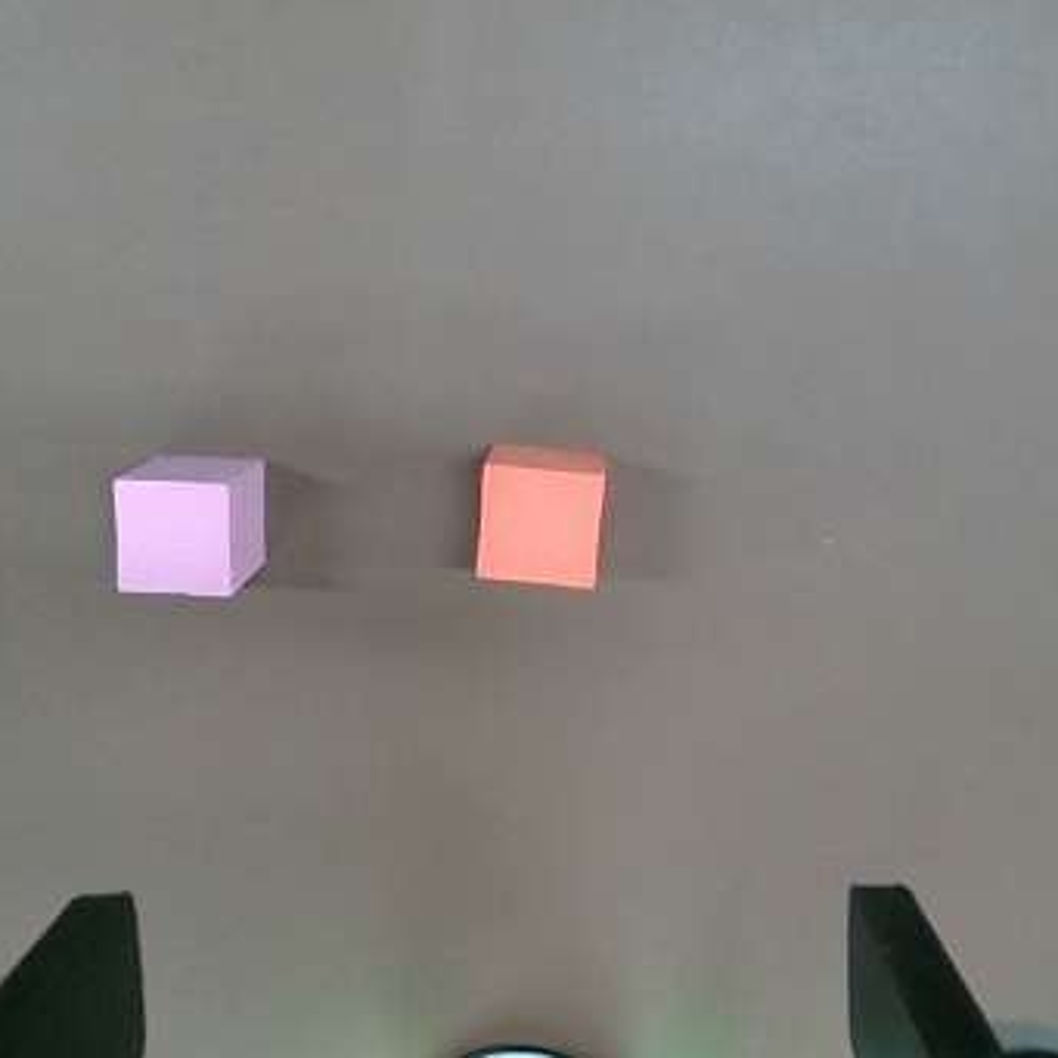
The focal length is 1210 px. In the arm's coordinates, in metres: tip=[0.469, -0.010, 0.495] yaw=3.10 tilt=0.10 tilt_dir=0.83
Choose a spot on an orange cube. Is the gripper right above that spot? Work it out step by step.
Orange cube: at (544, 491)
Going straight down, the gripper lands at: (603, 407)
Error right in the picture ≈ -0.029 m
Error up in the picture ≈ -0.034 m
Picture right, in the arm's axes = (cos(yaw), sin(yaw)) = (cos(3.10), sin(3.10)) = (-0.999, 0.042)
Picture up, in the arm's axes = (-sin(yaw), cos(yaw)) = (-0.042, -0.999)
Move = error right · picture right + error up · picture up = -0.029 · (-0.999, 0.042) + (-0.034) · (-0.042, -0.999) = (0.030, 0.033) m
Target = tip + move = (0.469, -0.010) + (0.030, 0.033) = (0.499, 0.023) m
Distance to move = √(0.030² + 0.033²) = 0.045 m
Lined up (within 0.02 m)? 0.045 ≥ 0.02, so no
